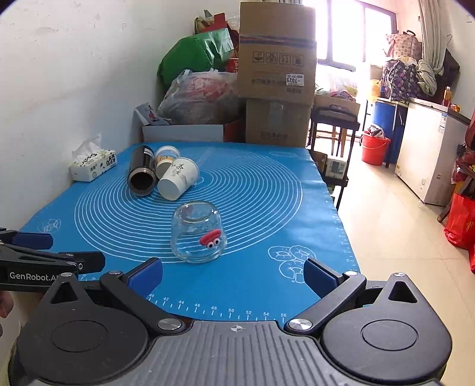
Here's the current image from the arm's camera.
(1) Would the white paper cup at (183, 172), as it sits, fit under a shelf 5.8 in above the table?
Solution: Yes.
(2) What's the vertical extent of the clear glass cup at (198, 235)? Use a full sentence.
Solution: In this pose, the height of the clear glass cup at (198, 235) is 2.4 in.
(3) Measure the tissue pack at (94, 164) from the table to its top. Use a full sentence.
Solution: The tissue pack at (94, 164) stands 2.3 in high.
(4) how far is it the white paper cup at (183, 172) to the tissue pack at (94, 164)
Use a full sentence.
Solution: From the white paper cup at (183, 172) to the tissue pack at (94, 164) it is 12.2 in.
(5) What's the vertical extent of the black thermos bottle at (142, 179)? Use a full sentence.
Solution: As it sits, the black thermos bottle at (142, 179) is 2.5 in tall.
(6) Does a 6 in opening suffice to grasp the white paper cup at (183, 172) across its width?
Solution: Yes.
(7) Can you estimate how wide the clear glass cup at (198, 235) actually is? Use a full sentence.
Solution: In reality, the clear glass cup at (198, 235) is 2.8 in wide.
